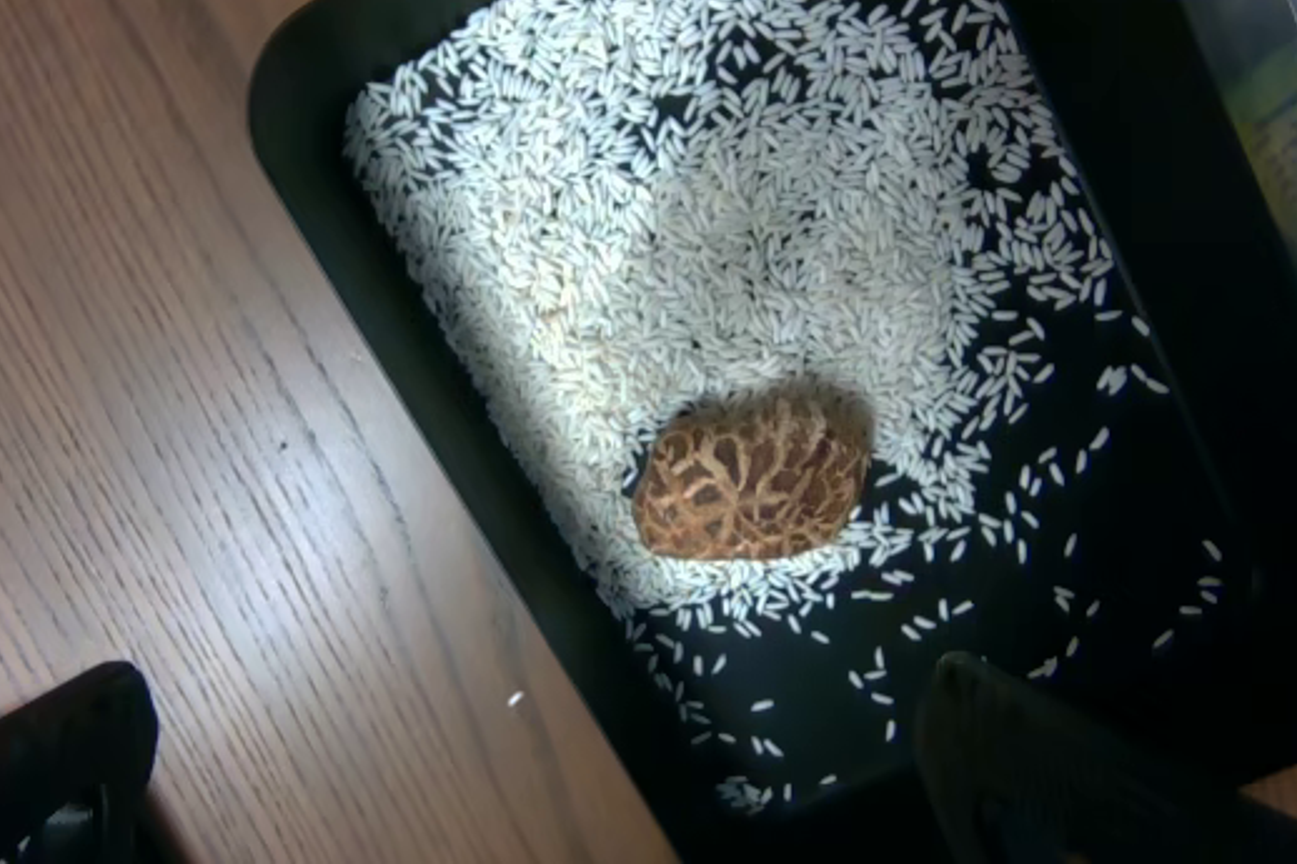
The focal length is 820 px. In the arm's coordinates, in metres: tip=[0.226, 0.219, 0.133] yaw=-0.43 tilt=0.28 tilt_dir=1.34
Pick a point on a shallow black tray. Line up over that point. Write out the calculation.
Shallow black tray: pixel (1223, 704)
Going straight down, the gripper lands at: (561, 446)
Gap right in the picture ≈ 0.185 m
Gap up in the picture ≈ -0.066 m
Picture right, in the arm's axes = (cos(yaw), sin(yaw)) = (cos(-0.43), sin(-0.43)) = (0.909, -0.417)
Picture up, in the arm's axes = (-sin(yaw), cos(yaw)) = (0.417, 0.909)
Move = gap right × picture right + gap up × picture up = 0.185 × (0.909, -0.417) + (-0.066) × (0.417, 0.909) = (0.141, -0.137) m
Target = tip + move = (0.226, 0.219) + (0.141, -0.137) = (0.367, 0.082) m
Distance to move = √(0.141² + (-0.137)²) = 0.197 m
Lined up already (within 0.02 m)? 0.197 ≥ 0.02, so no
